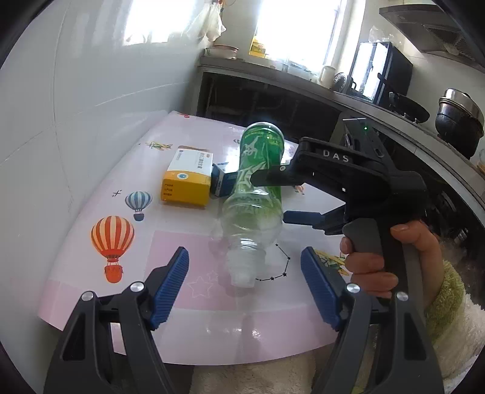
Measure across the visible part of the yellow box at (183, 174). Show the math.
True size ≈ 7.0 cm
Endpoints: (164, 172), (211, 179)
Size in the image = √((211 - 164)² + (179 - 172)²) = 48 px
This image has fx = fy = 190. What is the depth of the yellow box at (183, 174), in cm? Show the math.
Depth = focal length · true size / size in the image = 190 · 7.0 / 48 = 27.7 cm
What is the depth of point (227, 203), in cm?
19.5
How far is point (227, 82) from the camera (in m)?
1.306
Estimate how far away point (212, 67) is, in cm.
93.0
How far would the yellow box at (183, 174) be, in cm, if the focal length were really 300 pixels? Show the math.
Depth = focal length · true size / size in the image = 300 · 7.0 / 48 = 43.8 cm
